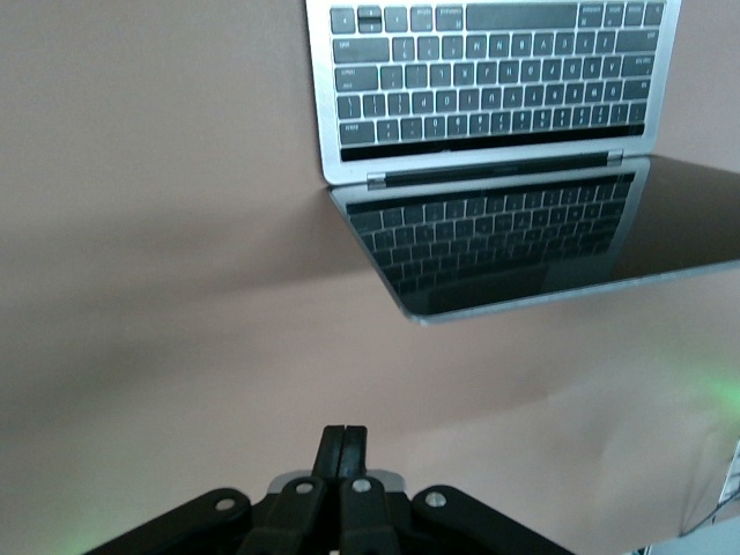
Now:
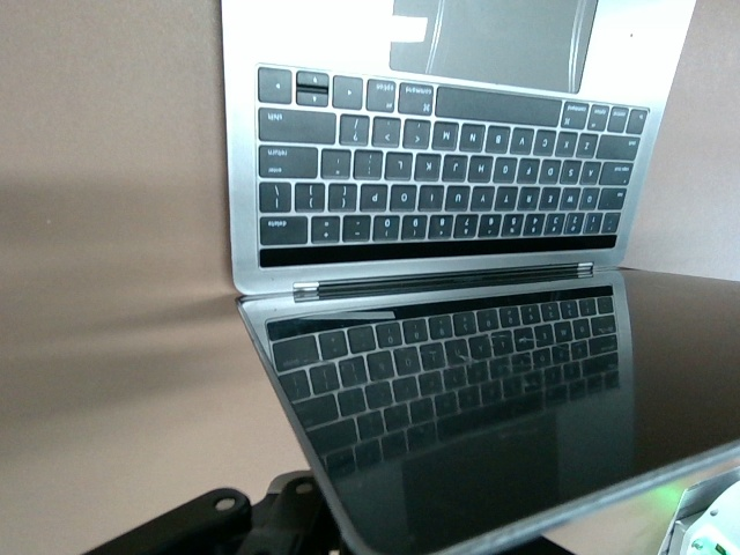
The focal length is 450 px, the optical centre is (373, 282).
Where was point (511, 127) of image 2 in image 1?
[532, 33]
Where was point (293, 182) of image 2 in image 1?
[361, 94]
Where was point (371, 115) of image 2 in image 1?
[415, 35]
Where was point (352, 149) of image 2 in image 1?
[402, 65]
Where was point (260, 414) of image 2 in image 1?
[349, 285]
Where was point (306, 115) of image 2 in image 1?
[367, 40]
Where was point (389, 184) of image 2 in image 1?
[433, 91]
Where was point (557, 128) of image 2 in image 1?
[575, 30]
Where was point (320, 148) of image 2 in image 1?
[379, 66]
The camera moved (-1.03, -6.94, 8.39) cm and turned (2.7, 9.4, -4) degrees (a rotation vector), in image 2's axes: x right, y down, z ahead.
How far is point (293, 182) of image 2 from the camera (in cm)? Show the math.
Same point in image 1: (361, 94)
Lens distortion: small
With the camera's turn undone = (361, 94) rotated by (-2.7, -9.4, 4) degrees = (300, 113)
Parallax in y = 113 - 182 = -69 px
Pixels from centre = 113 - 282 = -169 px
Depth = (focal length × move down - pixels from centre × move ahead) / parallax = (450 × (-6.94) - (-169) × 8.39) / (-69) = (-3123 - (-1417.91)) / (-69) = -1705.09 / (-69) = 24.7 cm
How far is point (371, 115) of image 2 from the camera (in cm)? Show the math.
Same point in image 1: (415, 35)
Lens distortion: small
With the camera's turn undone = (415, 35) rotated by (-2.7, -9.4, 4) degrees = (357, 64)
Parallax in y = 64 - 115 = -51 px
Pixels from centre = 64 - 282 = -218 px
Depth = (focal length × move down - pixels from centre × move ahead) / parallax = (450 × (-6.94) - (-218) × 8.39) / (-51) = (-3123 - (-1829.02)) / (-51) = -1293.98 / (-51) = 25.4 cm
